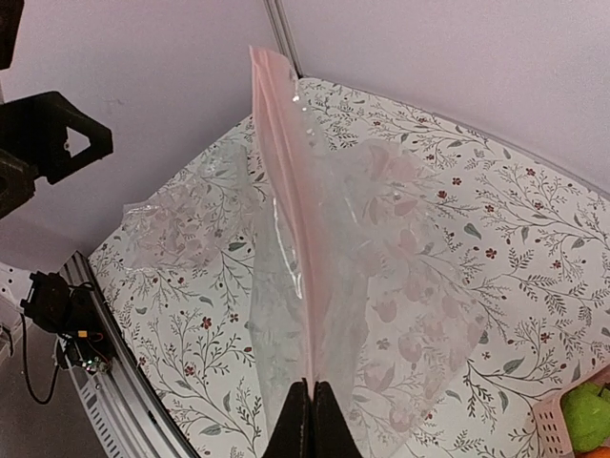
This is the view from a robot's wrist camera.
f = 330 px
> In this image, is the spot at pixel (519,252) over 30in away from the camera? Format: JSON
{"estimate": false}
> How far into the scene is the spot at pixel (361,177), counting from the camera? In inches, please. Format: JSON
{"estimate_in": 21.4}
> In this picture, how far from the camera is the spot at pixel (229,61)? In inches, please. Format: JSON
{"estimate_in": 27.5}
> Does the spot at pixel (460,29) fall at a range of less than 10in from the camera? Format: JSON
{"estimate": false}
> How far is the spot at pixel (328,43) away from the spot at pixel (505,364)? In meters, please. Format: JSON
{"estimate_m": 0.727}
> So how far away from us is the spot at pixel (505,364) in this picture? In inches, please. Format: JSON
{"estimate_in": 12.6}
